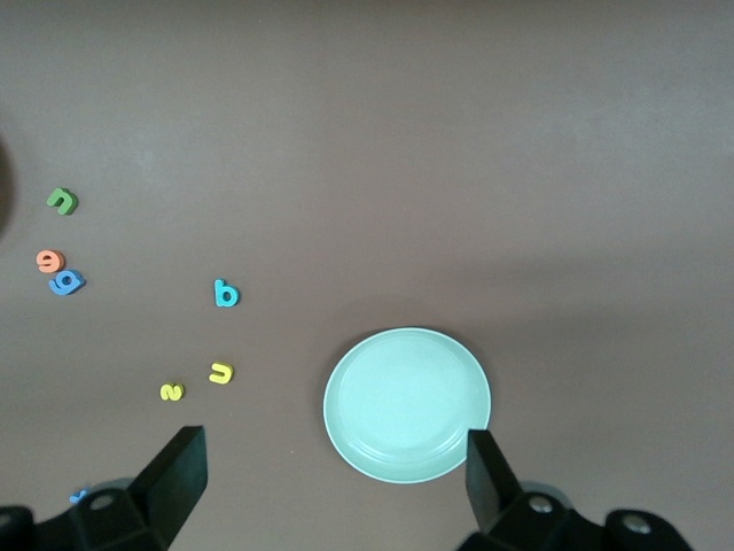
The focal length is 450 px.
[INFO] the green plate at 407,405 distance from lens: 54.7 centimeters
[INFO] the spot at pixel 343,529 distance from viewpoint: 58.1 centimeters
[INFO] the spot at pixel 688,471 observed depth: 57.7 centimeters
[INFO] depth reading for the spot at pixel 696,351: 54.7 centimeters
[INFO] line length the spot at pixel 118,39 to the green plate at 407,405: 52.2 centimeters
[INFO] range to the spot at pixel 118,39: 46.6 centimeters
